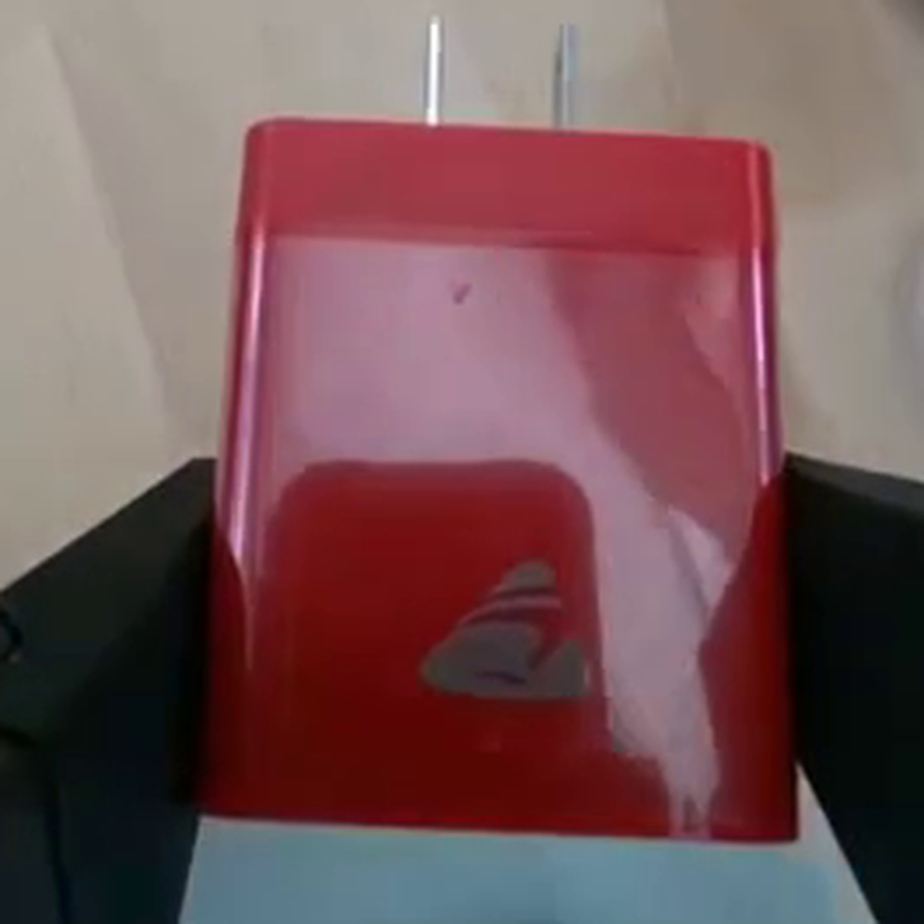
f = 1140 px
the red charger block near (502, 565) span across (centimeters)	4
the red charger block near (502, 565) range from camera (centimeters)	9
